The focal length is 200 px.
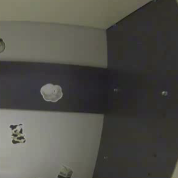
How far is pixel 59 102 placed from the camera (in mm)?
453

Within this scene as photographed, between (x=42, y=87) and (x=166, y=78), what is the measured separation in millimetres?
284

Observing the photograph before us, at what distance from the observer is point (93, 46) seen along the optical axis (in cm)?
48.4

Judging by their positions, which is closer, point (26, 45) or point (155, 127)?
point (155, 127)

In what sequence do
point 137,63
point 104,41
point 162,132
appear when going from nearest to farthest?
point 162,132 → point 137,63 → point 104,41

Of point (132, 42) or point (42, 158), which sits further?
point (42, 158)

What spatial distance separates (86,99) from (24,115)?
6.09 inches

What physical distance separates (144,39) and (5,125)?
0.362 m

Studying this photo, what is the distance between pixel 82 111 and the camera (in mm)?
468

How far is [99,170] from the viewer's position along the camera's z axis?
43.6cm

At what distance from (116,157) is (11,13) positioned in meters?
0.404

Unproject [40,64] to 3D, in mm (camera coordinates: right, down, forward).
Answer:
(-109, -67, 444)

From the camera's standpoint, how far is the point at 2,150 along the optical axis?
40.3cm

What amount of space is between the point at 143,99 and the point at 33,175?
1.090 ft

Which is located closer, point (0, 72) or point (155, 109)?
point (155, 109)

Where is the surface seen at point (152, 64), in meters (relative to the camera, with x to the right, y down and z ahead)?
(0.104, -0.046, 0.299)

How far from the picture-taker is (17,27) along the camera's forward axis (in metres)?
0.430

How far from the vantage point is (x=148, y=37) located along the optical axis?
1.010ft

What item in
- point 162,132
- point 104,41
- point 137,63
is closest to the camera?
point 162,132

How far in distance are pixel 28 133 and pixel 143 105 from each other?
272 millimetres

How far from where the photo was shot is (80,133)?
46.5 cm

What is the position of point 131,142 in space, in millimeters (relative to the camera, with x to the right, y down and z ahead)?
(82, 102, 335)

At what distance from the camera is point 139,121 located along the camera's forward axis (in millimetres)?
325
